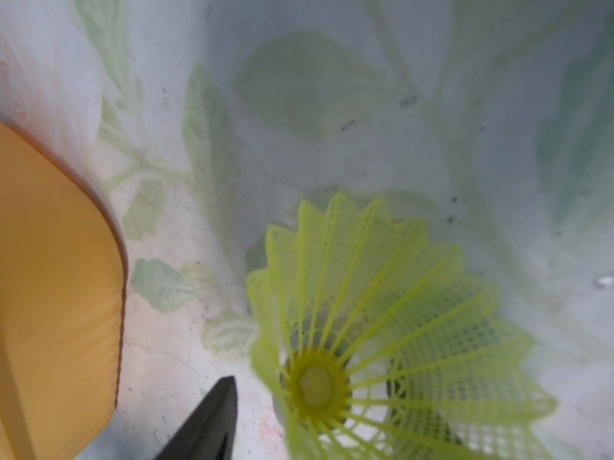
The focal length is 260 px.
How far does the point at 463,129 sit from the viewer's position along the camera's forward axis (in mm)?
65

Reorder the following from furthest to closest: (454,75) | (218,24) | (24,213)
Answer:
(24,213) > (218,24) > (454,75)

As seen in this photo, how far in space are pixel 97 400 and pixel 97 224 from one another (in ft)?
0.447

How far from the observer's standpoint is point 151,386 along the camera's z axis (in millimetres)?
182

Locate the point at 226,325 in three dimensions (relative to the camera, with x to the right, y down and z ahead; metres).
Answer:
(-0.039, 0.044, 0.125)

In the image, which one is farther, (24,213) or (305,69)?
(24,213)

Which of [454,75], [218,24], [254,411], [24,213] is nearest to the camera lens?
[454,75]

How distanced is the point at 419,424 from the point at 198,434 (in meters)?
0.059

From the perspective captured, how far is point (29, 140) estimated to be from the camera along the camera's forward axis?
0.487ft

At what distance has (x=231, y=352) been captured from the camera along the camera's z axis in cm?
13.1

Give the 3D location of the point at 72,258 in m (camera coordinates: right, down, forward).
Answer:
(-0.109, 0.013, 0.119)

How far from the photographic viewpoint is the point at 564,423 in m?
0.075

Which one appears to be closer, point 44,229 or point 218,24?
point 218,24

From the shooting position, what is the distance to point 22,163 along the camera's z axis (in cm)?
11.8

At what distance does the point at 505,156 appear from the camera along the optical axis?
6.3 cm

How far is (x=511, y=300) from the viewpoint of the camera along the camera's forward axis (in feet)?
0.235

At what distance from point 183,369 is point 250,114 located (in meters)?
0.145

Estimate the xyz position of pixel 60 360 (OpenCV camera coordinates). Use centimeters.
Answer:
(-12.4, 6.2, 12.7)

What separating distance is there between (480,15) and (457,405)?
0.092 m

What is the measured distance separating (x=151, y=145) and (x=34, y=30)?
7.9 centimetres

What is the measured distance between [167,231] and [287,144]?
0.076 m

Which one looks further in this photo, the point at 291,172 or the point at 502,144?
the point at 291,172

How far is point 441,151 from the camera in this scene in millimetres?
68
